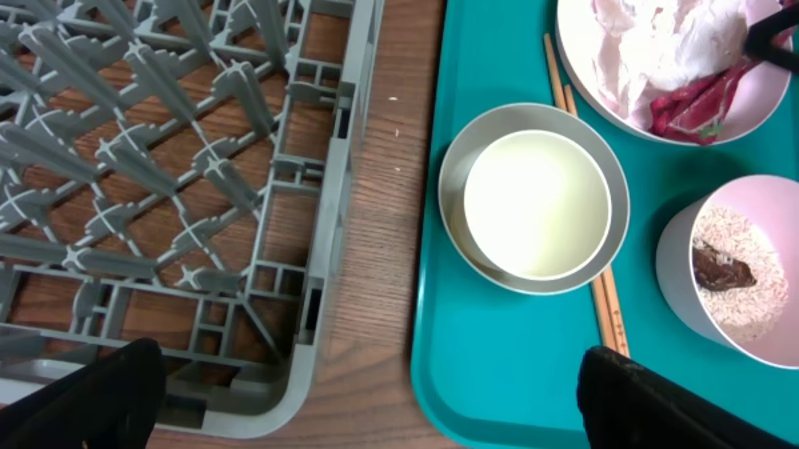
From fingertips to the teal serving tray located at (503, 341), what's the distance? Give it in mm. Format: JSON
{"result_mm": 223}
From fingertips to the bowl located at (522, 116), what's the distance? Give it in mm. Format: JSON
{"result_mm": 225}
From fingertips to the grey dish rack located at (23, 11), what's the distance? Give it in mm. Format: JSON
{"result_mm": 349}
